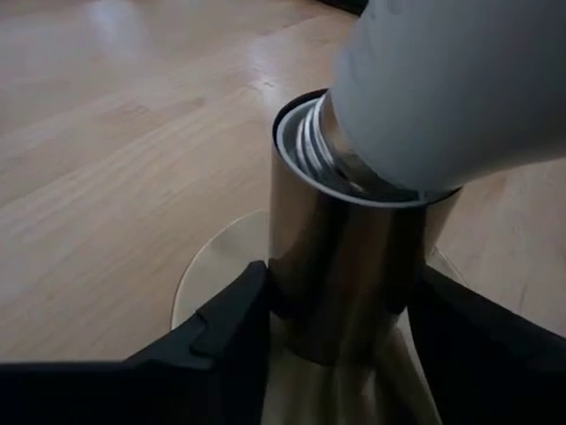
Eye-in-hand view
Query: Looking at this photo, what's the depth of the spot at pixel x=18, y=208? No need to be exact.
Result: It's roughly 0.17 meters from the lens.
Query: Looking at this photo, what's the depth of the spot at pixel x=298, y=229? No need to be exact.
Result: It's roughly 0.08 meters from the lens.
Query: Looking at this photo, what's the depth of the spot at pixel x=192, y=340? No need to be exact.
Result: It's roughly 0.06 meters from the lens.
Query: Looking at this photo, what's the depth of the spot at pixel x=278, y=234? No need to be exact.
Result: It's roughly 0.09 meters from the lens.
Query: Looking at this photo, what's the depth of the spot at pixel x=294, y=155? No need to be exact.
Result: It's roughly 0.07 meters from the lens.
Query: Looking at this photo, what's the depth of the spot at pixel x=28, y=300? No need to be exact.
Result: It's roughly 0.14 meters from the lens.
